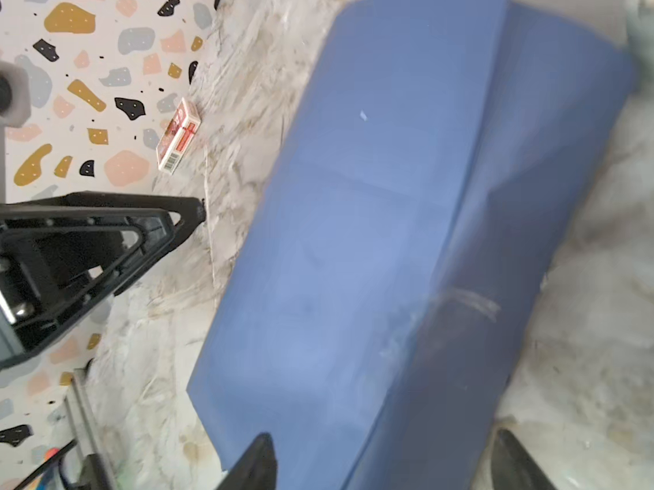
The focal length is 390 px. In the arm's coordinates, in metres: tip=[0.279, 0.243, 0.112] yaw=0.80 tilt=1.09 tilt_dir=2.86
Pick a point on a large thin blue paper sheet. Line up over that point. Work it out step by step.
Large thin blue paper sheet: pixel (462, 102)
Going straight down, the gripper lands at: (536, 437)
Gap right in the image ≈ 0.023 m (measured parallel to the ground, though from here the point appears left of the landing spot)
Gap up in the image ≈ 0.099 m
Image right, in the arm's axes = (cos(yaw), sin(yaw)) = (cos(0.80), sin(0.80)) = (0.697, 0.717)
Image up, in the arm's axes = (-sin(yaw), cos(yaw)) = (-0.717, 0.697)
Move = gap right × image right + gap up × image up = 0.023 × (0.697, 0.717) + 0.099 × (-0.717, 0.697) = (-0.055, 0.085) m
Target = tip + move = (0.279, 0.243) + (-0.055, 0.085) = (0.224, 0.328) m
Distance to move = √((-0.055)² + 0.085²) = 0.101 m
Lined up to begin with (within 0.02 m)? 0.101 ≥ 0.02, so no
